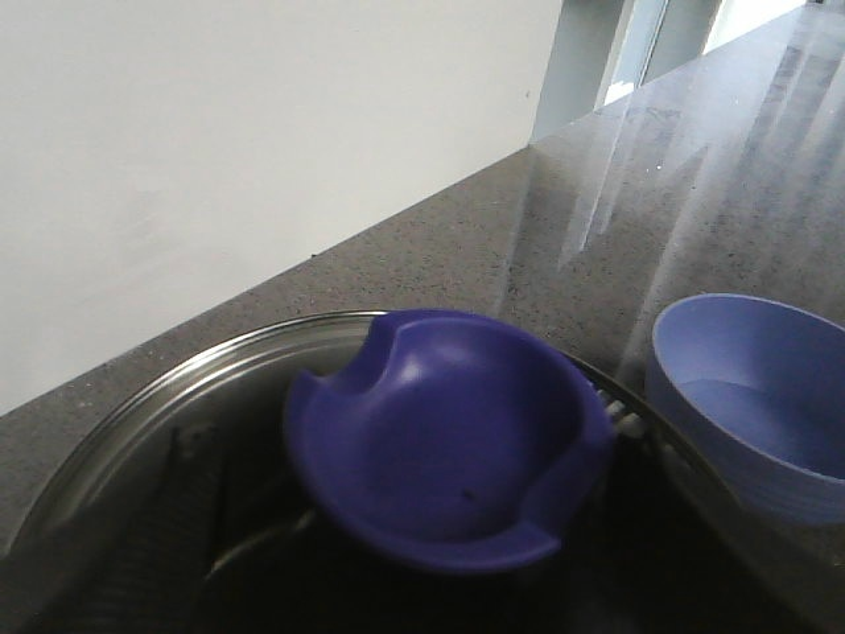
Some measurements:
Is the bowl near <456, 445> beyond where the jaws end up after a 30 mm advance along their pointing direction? no
